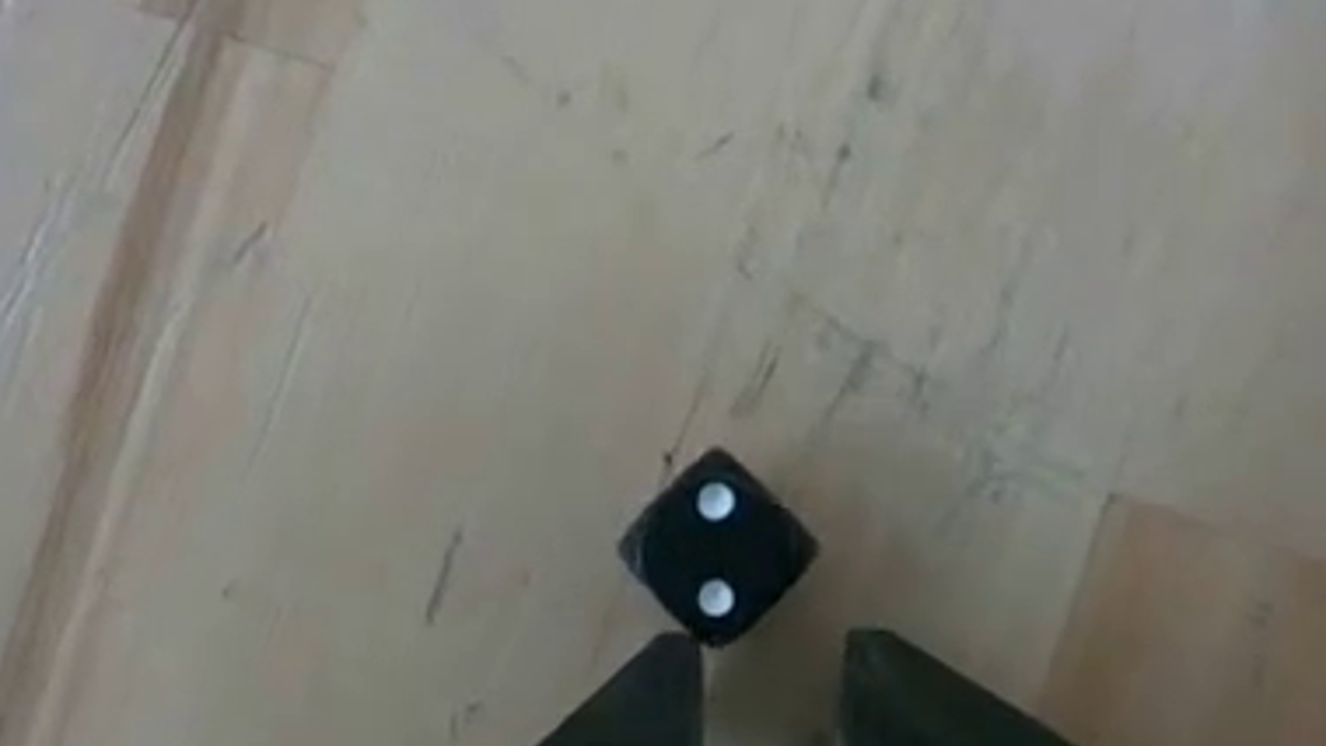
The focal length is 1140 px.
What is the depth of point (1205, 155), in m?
0.11
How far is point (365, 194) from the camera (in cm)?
11.7
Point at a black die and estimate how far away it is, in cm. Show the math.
Pixel: (718, 544)
Opposite edges: (661, 494), (770, 603)
Apparent size = √((770 - 661)² + (603 - 494)²) = 154 px
True size ≈ 1.4 cm
Depth = focal length · true size / apparent size = 1140 · 1.4 / 154 = 10.4 cm
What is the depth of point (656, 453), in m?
0.11
